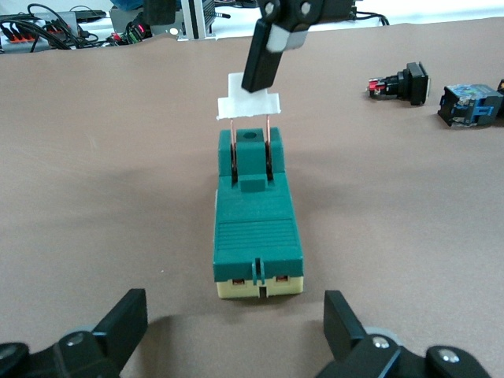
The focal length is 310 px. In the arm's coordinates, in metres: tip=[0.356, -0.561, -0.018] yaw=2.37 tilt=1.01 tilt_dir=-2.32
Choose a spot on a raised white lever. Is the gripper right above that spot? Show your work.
Raised white lever: at (250, 105)
Where the gripper would land: (235, 307)
Offset right in the image ≈ 0.012 m
Offset up in the image ≈ 0.098 m
Image right, in the arm's axes = (cos(yaw), sin(yaw)) = (cos(2.37), sin(2.37)) = (-0.717, 0.697)
Image up, in the arm's axes = (-sin(yaw), cos(yaw)) = (-0.697, -0.717)
Move = offset right × image right + offset up × image up = 0.012 × (-0.717, 0.697) + 0.098 × (-0.697, -0.717) = (-0.077, -0.062) m
Target = tip + move = (0.356, -0.561) + (-0.077, -0.062) = (0.279, -0.623) m
Distance to move = √((-0.077)² + (-0.062)²) = 0.099 m
Lined up (within 0.02 m)? 0.099 ≥ 0.02, so no
